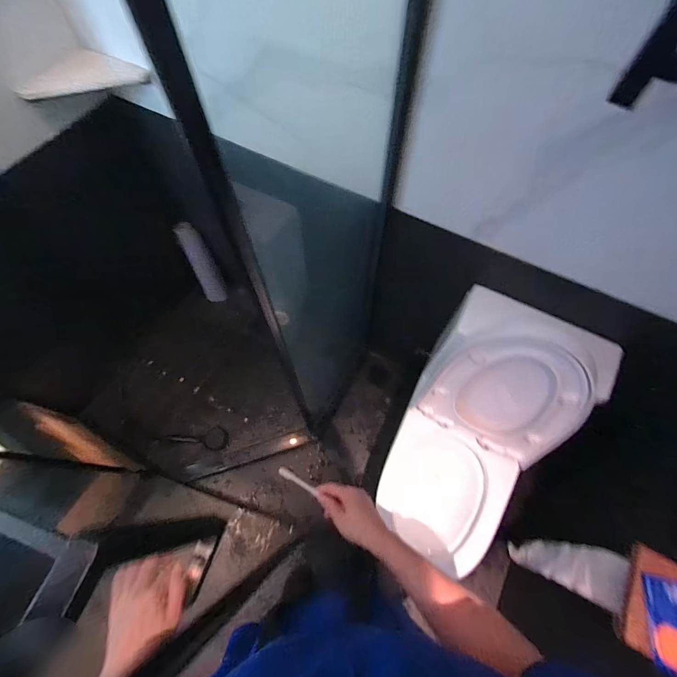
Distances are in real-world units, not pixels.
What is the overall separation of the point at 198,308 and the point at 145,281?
252 mm

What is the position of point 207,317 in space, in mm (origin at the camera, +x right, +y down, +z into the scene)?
(-638, -102, 1650)

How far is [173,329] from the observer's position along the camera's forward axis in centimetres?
159.1

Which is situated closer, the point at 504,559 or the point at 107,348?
the point at 504,559

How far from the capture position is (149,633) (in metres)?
0.438

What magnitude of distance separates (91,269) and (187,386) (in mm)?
628

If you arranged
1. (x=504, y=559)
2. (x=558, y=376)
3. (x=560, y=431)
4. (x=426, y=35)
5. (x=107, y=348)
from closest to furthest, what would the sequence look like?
(x=426, y=35) < (x=558, y=376) < (x=560, y=431) < (x=504, y=559) < (x=107, y=348)

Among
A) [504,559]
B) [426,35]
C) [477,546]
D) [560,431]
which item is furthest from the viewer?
[504,559]

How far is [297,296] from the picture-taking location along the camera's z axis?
4.853 ft

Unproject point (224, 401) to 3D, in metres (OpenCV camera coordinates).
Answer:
(-0.548, 0.303, 1.623)

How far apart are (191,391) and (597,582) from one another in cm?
156.7

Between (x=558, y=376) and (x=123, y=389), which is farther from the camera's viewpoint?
(x=123, y=389)

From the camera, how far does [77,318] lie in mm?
1332

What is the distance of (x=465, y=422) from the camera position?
1035mm

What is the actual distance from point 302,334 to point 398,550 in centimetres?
117.9

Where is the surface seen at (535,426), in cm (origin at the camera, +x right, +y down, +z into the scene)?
(53.3, 23.9, 91.3)

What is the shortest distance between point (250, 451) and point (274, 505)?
0.251 meters

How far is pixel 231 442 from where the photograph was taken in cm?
155.1

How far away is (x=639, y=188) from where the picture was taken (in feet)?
2.114

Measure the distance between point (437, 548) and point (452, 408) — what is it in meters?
0.426

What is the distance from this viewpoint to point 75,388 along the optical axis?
1361 millimetres

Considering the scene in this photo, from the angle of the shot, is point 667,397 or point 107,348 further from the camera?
point 107,348

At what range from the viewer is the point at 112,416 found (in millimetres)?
1440
